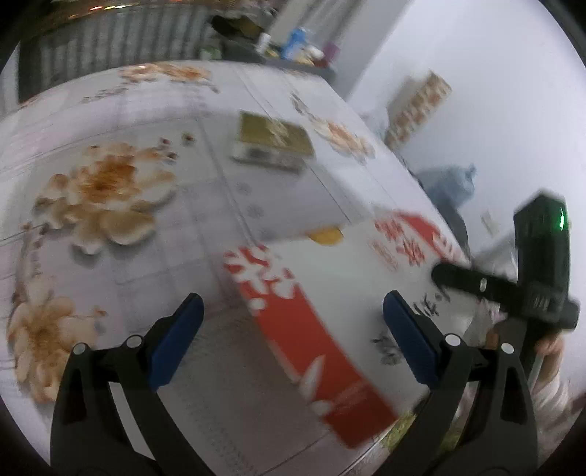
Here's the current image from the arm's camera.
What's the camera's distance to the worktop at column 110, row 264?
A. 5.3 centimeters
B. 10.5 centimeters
B
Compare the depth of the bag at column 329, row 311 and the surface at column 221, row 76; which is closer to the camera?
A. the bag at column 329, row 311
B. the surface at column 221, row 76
A
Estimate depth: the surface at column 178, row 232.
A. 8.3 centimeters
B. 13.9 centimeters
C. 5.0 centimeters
B
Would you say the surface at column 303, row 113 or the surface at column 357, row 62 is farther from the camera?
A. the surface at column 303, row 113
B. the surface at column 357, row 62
B
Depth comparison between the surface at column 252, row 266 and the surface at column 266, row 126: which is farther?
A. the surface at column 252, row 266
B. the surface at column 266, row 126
B
